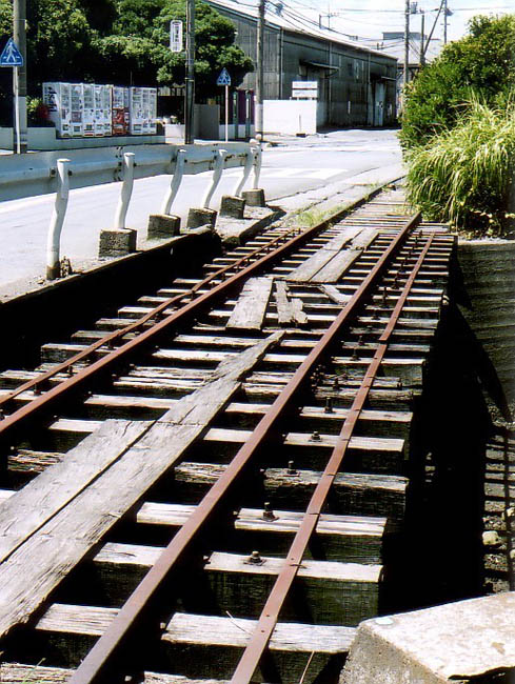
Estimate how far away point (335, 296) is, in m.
9.188
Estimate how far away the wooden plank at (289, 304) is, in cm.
851.6
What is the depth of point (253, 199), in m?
15.641
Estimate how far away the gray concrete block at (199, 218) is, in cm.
1239.8
